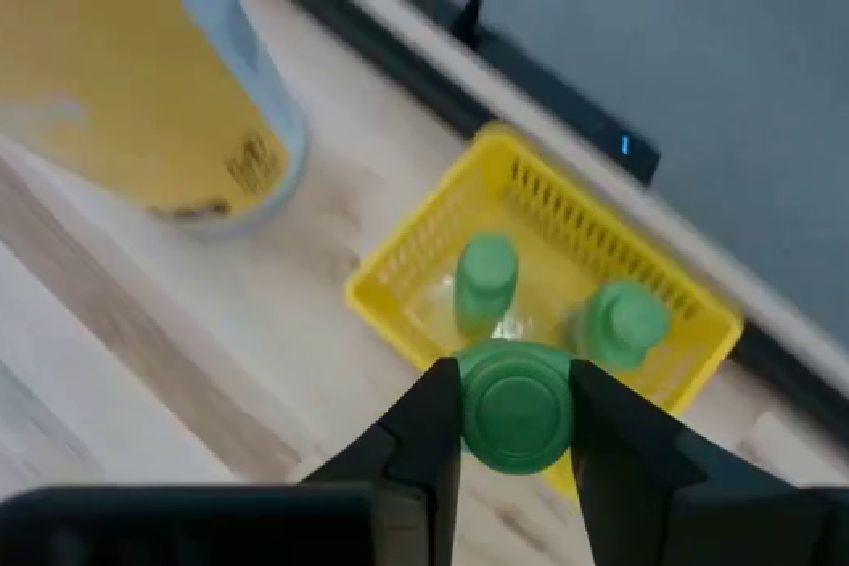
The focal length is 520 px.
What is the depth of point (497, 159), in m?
0.266
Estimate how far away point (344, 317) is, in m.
0.295
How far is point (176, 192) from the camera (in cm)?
24.4
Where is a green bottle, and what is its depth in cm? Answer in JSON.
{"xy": [515, 409], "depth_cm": 9.2}
